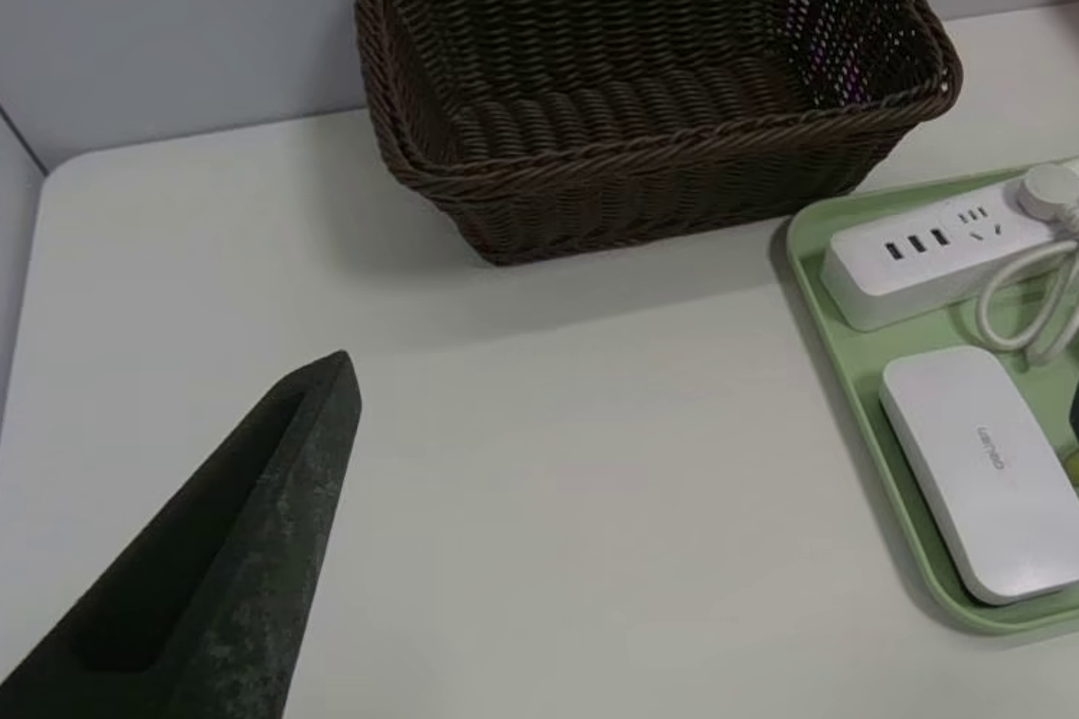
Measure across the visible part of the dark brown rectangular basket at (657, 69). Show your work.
True span ≈ 29.6 cm
Edges: (372, 117), (939, 24)
Span in the image = √((939 - 372)² + (117 - 24)²) = 575 px
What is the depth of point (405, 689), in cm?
40.0
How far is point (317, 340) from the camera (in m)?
0.51
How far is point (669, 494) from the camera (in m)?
0.45
